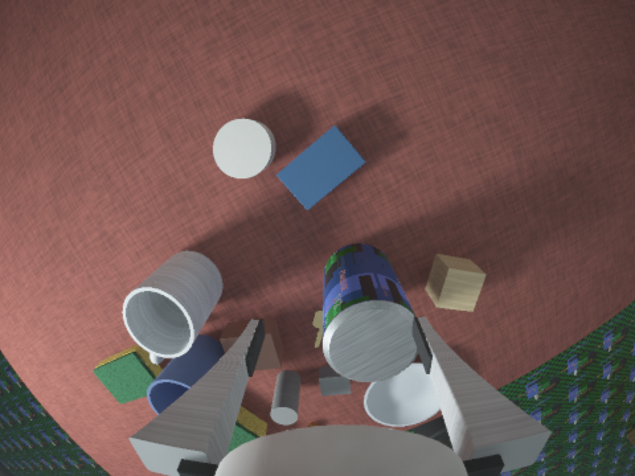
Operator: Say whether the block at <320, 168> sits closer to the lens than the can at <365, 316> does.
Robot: No.
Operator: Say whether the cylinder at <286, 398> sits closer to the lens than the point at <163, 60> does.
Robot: No.
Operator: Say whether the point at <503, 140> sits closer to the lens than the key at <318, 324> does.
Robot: Yes.
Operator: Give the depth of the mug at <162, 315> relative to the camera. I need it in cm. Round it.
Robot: Around 30 cm.
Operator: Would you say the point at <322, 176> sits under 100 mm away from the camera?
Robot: No.
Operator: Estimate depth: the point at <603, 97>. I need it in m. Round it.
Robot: Around 0.26 m.
